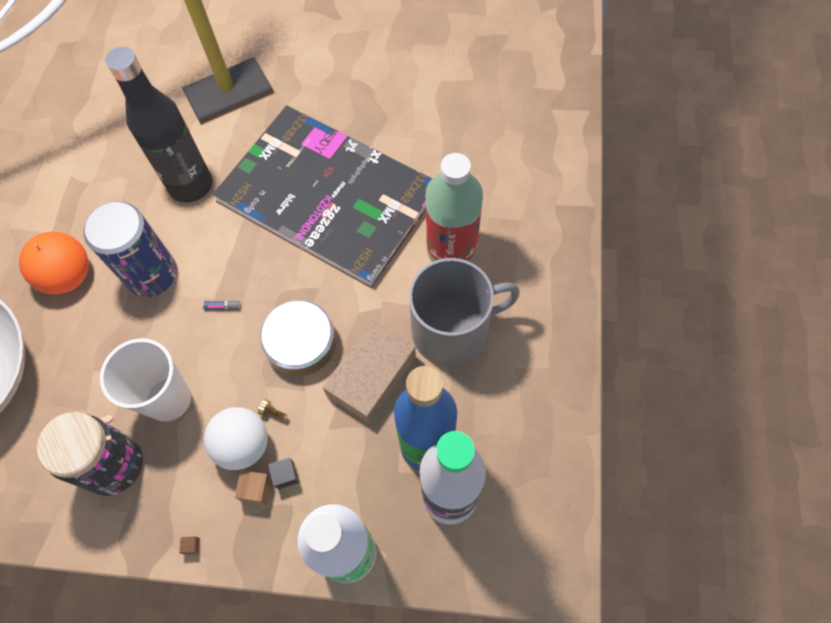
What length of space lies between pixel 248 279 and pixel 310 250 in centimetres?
8.5

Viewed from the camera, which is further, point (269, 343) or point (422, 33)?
point (422, 33)

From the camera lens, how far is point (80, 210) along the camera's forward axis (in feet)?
3.104

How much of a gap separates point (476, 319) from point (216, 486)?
35.0 centimetres

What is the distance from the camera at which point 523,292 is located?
886 mm

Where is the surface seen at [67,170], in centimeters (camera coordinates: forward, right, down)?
(97.1, -46.2, -18.7)

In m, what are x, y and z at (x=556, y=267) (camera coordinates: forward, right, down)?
(0.898, 0.173, -0.054)

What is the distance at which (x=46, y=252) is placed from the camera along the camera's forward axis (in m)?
0.845

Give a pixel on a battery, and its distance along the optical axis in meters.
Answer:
(221, 305), 0.878 meters

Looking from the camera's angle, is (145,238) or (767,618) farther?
(767,618)

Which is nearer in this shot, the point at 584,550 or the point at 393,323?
the point at 584,550

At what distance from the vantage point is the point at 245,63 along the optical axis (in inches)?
39.99

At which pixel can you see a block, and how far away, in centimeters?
(253,487), 77.4 centimeters

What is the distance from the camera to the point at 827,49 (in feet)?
6.329

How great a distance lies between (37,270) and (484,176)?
1.811 ft

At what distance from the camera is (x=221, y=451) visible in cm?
75.8

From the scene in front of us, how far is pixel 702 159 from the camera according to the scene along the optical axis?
1805 mm

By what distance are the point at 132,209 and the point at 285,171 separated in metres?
0.211

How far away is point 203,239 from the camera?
0.925m
